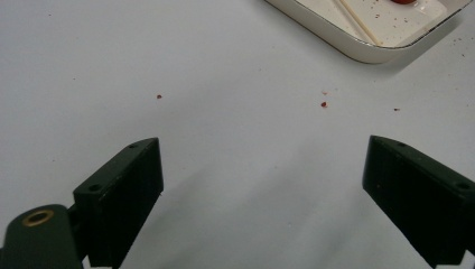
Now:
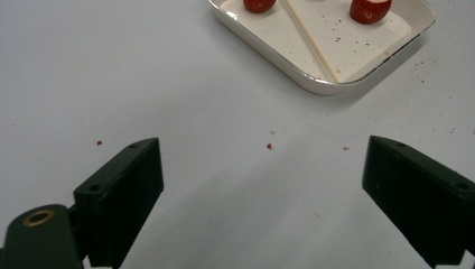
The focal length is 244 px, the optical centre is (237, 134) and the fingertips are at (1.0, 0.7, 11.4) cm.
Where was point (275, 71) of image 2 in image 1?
[319, 41]
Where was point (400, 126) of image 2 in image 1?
[446, 92]
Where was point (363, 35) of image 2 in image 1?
[401, 13]
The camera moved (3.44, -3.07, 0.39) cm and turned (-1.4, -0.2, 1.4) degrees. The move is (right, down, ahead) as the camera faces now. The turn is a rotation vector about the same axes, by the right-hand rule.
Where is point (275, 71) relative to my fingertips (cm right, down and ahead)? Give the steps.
Same point in image 1: (319, 41)
Lens distortion: small
Corrected for the turn = (319, 41) rotated by (1.4, 0.2, -1.4) degrees = (318, 32)
Shift in x = 318 − 275 = 43 px
Pixels from centre = 318 − 237 = 81 px
Depth = (focal length × move right − pixels from centre × move ahead) ÷ shift = (244 × 3.44 − 81 × 0.39) ÷ 43 = (839.36 − 31.59) ÷ 43 = 807.77 ÷ 43 = 18.8 cm
Right of the camera = (x − centre x) × depth ÷ focal length = (275 − 237) × 18.8 ÷ 244 = 2.9 cm
Down from the camera = (y − centre y) × depth ÷ focal length = (71 − 134) × 18.8 ÷ 244 = -4.9 cm
From the fingertips = (right, down, depth) − fingertips = (2.9, -4.9, 18.8) − (1.0, 0.7, 11.4) = (1.9, -5.6, 7.4) cm
Would closing now pinch that exact spot? no
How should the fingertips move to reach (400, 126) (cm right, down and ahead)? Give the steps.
Same point in image 1: (446, 92)
Lens distortion: small
Corrected for the turn = (446, 92) rotated by (1.4, 0.2, -1.4) degrees = (447, 81)
Shift in x = 447 − 400 = 47 px
Pixels from centre = 447 − 237 = 210 px
Depth = (focal length × move right − pixels from centre × move ahead) ÷ shift = (244 × 3.44 − 210 × 0.39) ÷ 47 = (839.36 − 81.9) ÷ 47 = 757.46 ÷ 47 = 16.1 cm
Right of the camera = (x − centre x) × depth ÷ focal length = (400 − 237) × 16.1 ÷ 244 = 10.8 cm
Down from the camera = (y − centre y) × depth ÷ focal length = (126 − 134) × 16.1 ÷ 244 = -0.5 cm
From the fingertips = (right, down, depth) − fingertips = (10.8, -0.5, 16.1) − (1.0, 0.7, 11.4) = (9.8, -1.2, 4.7) cm
Would closing now pinch that exact spot? no
